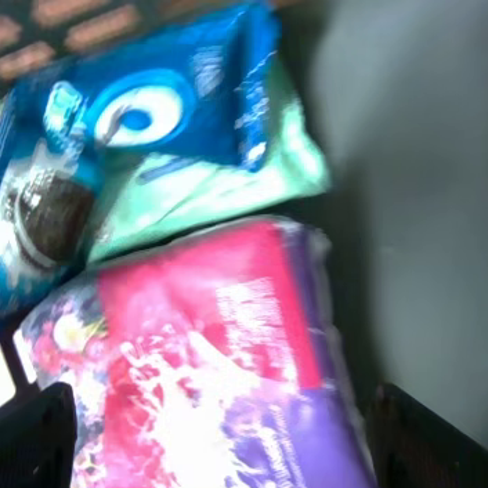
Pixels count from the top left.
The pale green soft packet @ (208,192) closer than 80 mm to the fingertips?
no
